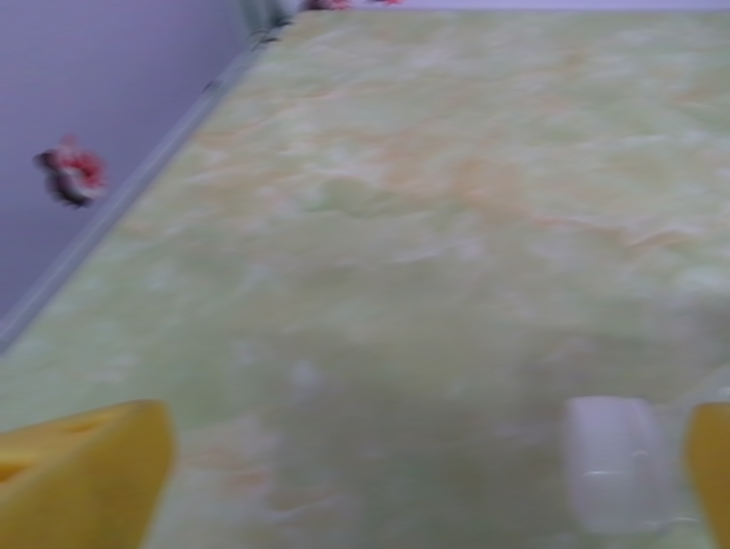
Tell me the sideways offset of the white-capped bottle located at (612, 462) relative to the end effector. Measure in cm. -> Right 4.2 cm
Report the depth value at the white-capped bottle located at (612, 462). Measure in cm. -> Roughly 11.8 cm
